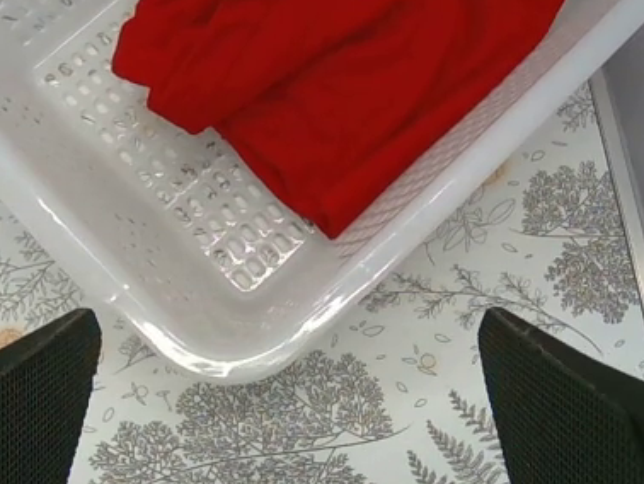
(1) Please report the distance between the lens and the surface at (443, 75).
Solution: 356 millimetres.
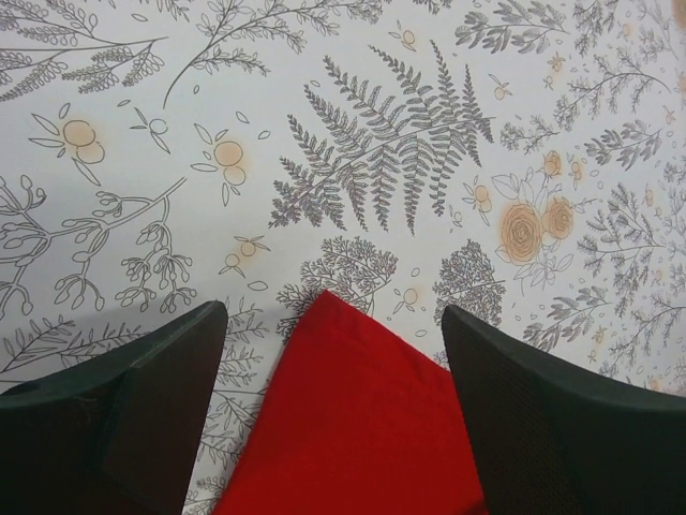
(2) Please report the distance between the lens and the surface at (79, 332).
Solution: 162 millimetres.
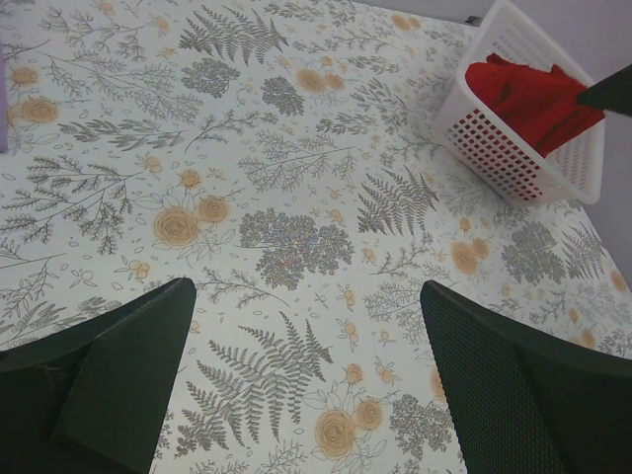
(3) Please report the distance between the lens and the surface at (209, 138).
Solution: 413 millimetres.
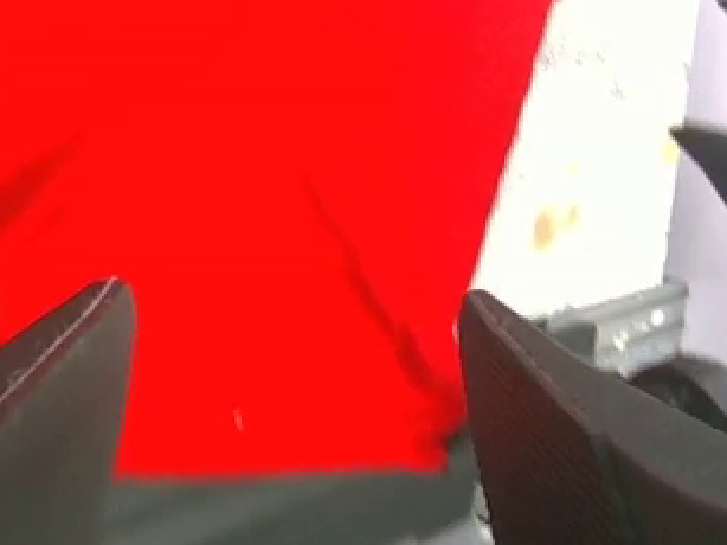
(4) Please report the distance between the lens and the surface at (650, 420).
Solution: 94 millimetres.
